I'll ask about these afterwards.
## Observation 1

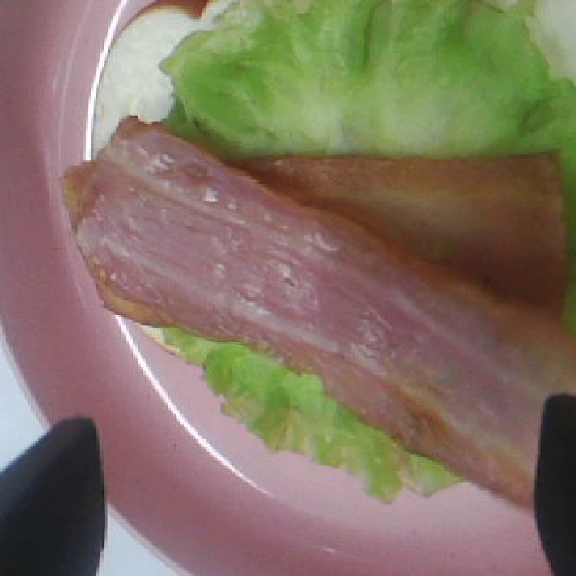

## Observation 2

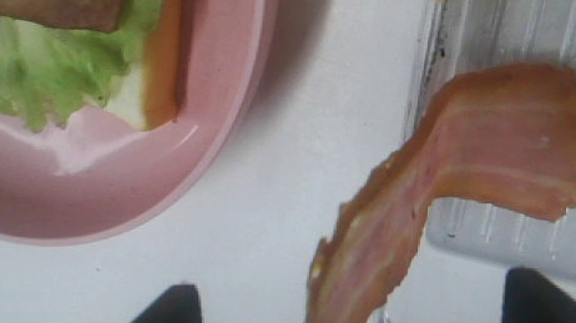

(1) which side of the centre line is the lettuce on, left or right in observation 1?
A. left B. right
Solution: B
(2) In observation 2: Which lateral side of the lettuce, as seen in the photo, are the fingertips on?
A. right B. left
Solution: A
